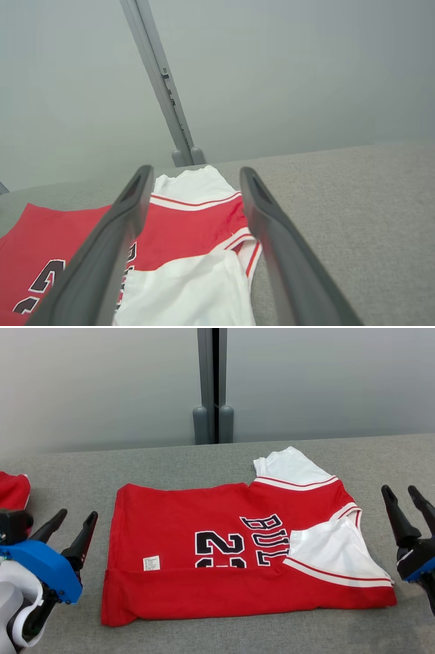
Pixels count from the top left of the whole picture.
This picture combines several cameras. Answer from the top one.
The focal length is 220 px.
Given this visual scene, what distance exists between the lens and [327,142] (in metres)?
0.673

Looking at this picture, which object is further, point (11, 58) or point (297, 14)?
point (11, 58)

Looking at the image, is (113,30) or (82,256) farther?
(113,30)

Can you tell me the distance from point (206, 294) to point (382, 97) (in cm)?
63.8

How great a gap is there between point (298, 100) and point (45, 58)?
75.8 cm

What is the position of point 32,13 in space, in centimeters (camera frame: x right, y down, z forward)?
(-51.3, -41.7, 55.3)

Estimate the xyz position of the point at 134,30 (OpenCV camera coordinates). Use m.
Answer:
(-0.218, -0.348, 0.556)

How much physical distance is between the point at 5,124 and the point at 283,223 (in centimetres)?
113.7

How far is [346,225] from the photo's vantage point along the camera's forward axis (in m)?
0.251

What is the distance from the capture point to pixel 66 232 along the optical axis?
31.9 cm

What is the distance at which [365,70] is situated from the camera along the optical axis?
0.549m

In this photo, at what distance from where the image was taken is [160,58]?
0.593m

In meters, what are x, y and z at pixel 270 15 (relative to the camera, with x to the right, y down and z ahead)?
(0.121, -0.336, 0.506)

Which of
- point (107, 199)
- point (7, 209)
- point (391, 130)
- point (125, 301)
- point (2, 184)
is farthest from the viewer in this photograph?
point (2, 184)

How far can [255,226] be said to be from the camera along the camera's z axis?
0.087 metres

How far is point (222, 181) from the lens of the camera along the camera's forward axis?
361mm

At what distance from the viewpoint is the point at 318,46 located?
0.531 meters

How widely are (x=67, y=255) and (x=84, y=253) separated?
11.69 inches

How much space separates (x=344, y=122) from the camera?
2.072 ft

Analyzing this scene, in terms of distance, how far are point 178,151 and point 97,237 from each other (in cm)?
69.5

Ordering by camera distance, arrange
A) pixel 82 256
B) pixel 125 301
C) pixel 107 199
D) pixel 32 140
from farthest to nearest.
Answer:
pixel 32 140, pixel 107 199, pixel 125 301, pixel 82 256

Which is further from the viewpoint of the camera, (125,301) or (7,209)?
(7,209)

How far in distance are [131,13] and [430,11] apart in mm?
669
